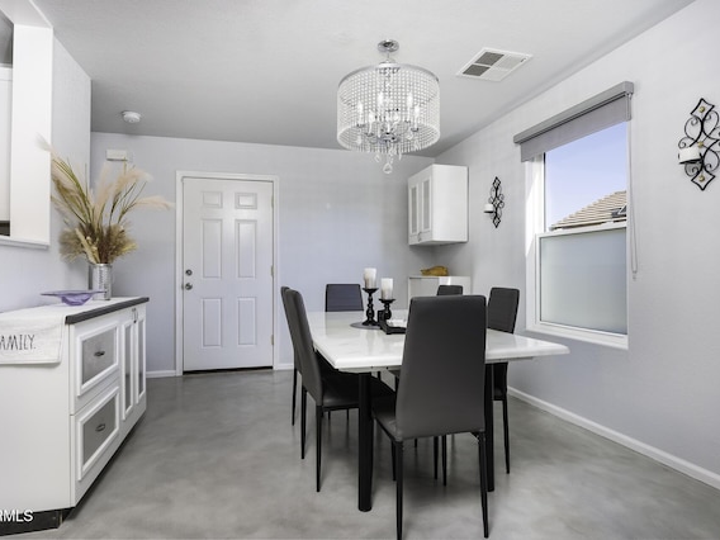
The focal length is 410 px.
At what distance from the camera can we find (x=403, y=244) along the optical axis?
16.4ft

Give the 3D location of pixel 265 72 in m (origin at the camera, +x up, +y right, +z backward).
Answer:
(1.40, -0.68, -2.90)

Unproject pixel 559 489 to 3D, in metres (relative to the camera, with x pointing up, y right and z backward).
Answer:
(-1.08, 0.98, -2.04)

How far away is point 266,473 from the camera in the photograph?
2180mm

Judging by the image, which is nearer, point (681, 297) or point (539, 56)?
point (681, 297)

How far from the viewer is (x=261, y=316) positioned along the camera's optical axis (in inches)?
178

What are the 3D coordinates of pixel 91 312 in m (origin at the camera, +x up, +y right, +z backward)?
(-0.19, -1.23, -1.84)

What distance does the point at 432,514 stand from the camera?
182 cm

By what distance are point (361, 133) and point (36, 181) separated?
1884mm

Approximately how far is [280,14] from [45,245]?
1.83m

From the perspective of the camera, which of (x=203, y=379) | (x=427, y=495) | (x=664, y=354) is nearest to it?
(x=427, y=495)

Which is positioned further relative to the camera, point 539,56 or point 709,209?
point 539,56

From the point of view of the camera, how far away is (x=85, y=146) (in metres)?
2.85

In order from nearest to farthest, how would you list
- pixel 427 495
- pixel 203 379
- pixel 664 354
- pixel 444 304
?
pixel 444 304, pixel 427 495, pixel 664 354, pixel 203 379

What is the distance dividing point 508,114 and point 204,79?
8.40 feet

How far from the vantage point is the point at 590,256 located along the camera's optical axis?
297 centimetres

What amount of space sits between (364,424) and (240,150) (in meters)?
3.59

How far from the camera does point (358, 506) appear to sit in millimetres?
1860

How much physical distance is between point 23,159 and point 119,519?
197 cm

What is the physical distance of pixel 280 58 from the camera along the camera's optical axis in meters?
2.71

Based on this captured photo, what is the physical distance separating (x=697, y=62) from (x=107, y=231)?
350 cm

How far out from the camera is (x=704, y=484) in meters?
2.12

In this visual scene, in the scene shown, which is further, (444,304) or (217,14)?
(217,14)
